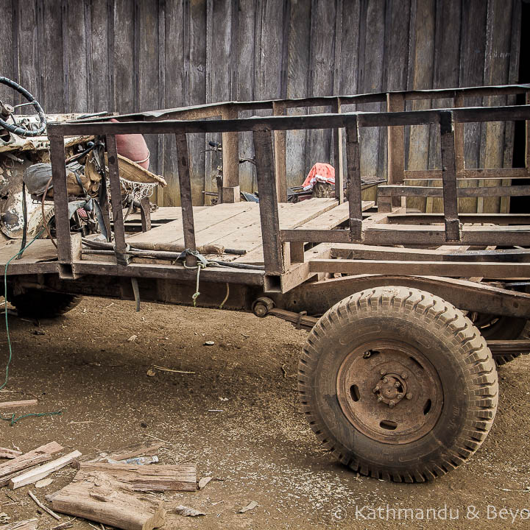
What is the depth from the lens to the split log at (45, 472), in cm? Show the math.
Opposite edges: (9, 487), (82, 454)
Actual span parallel to the image plane: about 44.6 cm
Span in pixels = sqrt((82 - 9)^2 + (487 - 454)^2) = 80 px
Focal length: about 710 px
Distance = focal length * actual span / span in pixels = 710 * 44.6 / 80 = 395.8 cm
